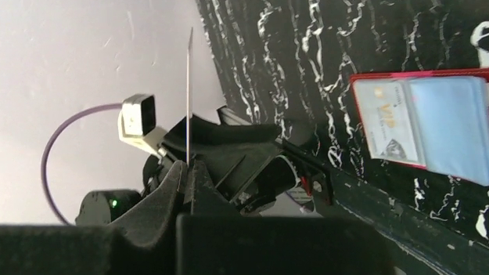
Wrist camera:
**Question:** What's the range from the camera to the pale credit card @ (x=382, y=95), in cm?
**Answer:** The depth is 34.9 cm.

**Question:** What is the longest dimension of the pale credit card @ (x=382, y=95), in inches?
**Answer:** It's 3.6 in long.

